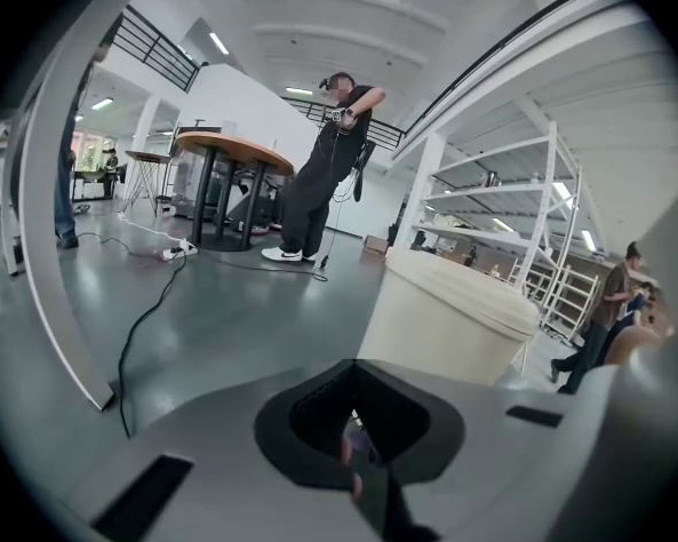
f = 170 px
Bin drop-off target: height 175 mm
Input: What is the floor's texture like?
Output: The floor is smooth, grey and slightly shiny.
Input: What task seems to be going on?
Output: The gripper seems to be held near a cream bin, but the exact task isn't clear.
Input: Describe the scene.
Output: A wide-angle view shows a bright indoor workspace with a smooth grey floor, white walls and metal shelving. A person in dark clothes stands beside a wooden-topped table, with a cream bin in front of the camera. Other people are visible at the sides and in the background.
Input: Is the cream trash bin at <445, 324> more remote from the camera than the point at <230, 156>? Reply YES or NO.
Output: NO
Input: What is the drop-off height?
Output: 175 mm
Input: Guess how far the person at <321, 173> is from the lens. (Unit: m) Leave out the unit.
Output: 1.102
